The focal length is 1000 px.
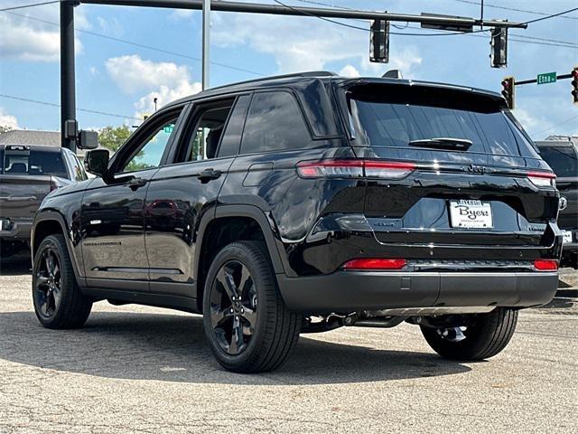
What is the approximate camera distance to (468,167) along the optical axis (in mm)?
5988

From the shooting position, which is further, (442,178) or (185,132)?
(185,132)

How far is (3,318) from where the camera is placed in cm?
915

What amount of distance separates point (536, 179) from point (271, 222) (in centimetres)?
176

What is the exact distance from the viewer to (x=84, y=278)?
8.10 metres

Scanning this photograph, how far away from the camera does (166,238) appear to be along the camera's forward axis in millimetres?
6969

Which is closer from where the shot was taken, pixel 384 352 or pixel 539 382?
pixel 539 382

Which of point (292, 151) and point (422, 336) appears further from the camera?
point (422, 336)

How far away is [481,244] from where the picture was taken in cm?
599

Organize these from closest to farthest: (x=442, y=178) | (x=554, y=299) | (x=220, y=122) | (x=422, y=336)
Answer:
(x=442, y=178)
(x=220, y=122)
(x=422, y=336)
(x=554, y=299)

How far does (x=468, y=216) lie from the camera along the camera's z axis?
597cm

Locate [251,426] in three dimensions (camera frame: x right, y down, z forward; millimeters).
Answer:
(-178, 991, 4723)

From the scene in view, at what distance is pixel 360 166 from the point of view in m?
5.64

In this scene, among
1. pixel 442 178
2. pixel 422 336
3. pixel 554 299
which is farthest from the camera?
pixel 554 299

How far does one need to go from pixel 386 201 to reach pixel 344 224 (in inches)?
11.4

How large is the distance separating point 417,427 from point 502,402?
0.87m

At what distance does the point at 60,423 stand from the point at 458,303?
243 centimetres

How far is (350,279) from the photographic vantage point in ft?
18.4

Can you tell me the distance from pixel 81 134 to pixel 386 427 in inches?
322

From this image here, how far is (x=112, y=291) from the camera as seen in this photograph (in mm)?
7801

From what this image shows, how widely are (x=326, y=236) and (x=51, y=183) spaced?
31.9 feet

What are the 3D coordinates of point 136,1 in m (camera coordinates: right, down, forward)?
(-3.16, -4.48, 20.72)

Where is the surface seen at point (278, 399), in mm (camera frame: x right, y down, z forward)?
(-56, 986, 5398)
